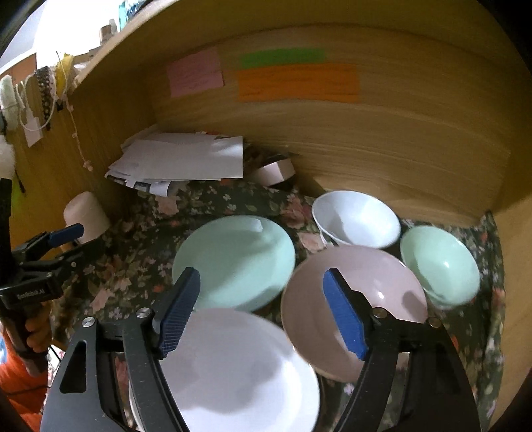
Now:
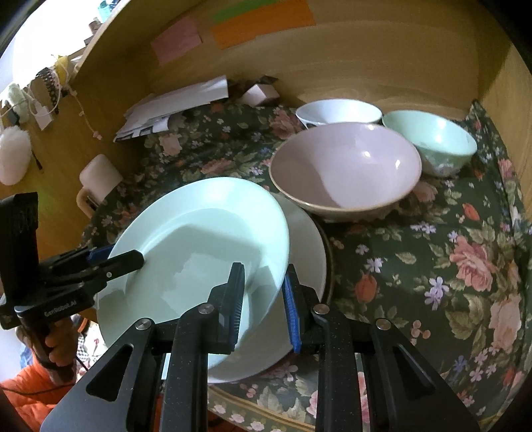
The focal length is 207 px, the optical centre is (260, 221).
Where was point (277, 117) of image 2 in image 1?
[290, 205]
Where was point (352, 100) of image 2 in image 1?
[371, 198]
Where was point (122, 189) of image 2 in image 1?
[107, 238]
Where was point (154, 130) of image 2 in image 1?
[151, 190]
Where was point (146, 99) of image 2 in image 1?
[148, 131]
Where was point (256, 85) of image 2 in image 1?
[275, 163]
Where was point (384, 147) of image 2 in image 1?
[396, 284]
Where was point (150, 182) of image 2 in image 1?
[139, 234]
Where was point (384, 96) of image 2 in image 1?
[403, 197]
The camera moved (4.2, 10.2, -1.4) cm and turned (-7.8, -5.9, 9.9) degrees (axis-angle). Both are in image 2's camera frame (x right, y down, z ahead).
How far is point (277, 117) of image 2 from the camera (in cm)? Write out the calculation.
Match in image 1: (290, 205)
Lens distortion: too large to triangulate
Depth by eye ~ 32.8 cm
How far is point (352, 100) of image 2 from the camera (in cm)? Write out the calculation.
Match in image 1: (371, 198)
Lens distortion: too large to triangulate
Depth by eye ~ 30.3 cm
